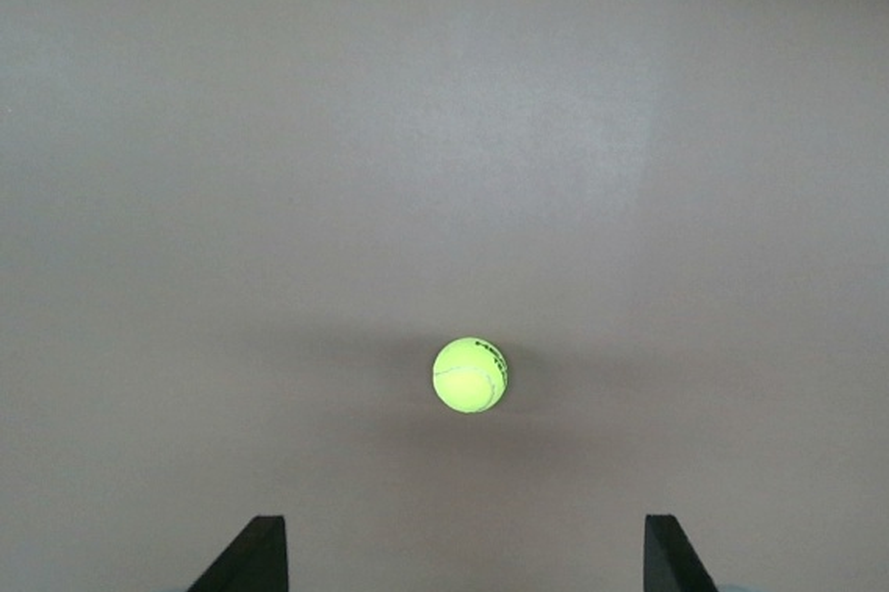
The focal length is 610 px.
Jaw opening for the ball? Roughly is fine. 0.06 meters
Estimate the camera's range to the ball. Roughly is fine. 0.50 meters
